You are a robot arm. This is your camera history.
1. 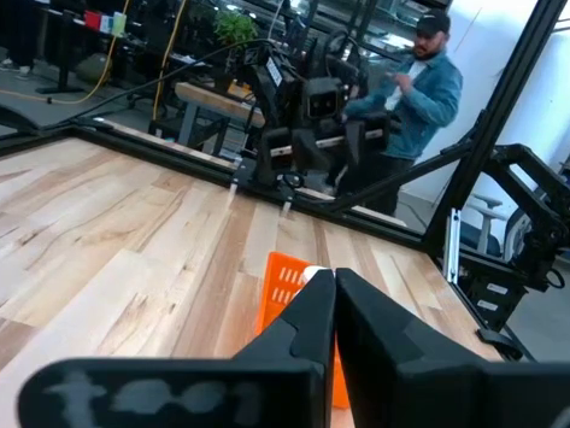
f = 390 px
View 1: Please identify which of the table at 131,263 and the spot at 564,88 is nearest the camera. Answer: the table at 131,263
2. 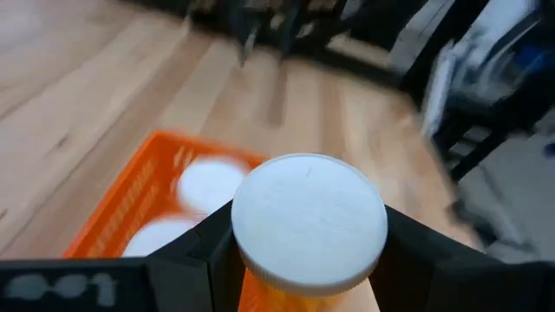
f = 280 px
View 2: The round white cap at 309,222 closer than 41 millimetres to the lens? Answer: no
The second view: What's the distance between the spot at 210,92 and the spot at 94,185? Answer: 184 millimetres
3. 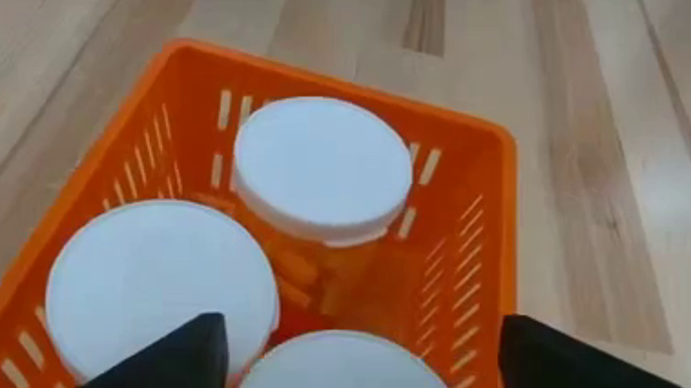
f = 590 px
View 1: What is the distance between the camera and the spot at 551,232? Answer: 767 millimetres
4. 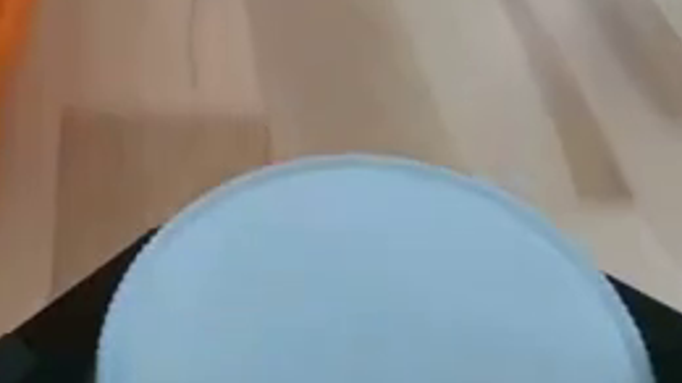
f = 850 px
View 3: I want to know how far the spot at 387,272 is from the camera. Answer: 206 millimetres
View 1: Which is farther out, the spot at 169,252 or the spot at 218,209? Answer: the spot at 218,209
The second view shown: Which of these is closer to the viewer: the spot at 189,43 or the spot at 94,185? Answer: the spot at 94,185
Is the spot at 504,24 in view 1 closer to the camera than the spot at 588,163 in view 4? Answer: no
